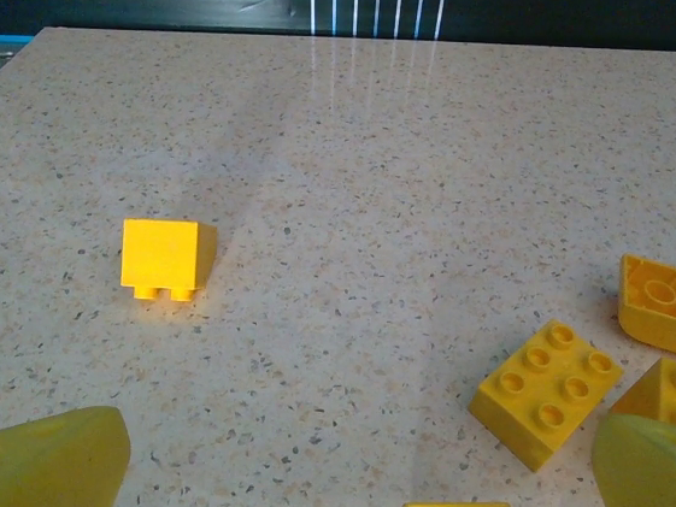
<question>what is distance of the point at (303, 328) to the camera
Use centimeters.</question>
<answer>20.1 cm</answer>
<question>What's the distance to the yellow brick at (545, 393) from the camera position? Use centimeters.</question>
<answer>16.2 cm</answer>
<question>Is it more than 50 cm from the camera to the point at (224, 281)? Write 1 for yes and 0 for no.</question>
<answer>0</answer>
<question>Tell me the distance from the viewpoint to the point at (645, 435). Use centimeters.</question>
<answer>7.6 cm</answer>
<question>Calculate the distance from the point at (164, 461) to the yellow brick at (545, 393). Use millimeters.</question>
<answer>135 mm</answer>
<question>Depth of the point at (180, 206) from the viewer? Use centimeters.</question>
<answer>25.2 cm</answer>
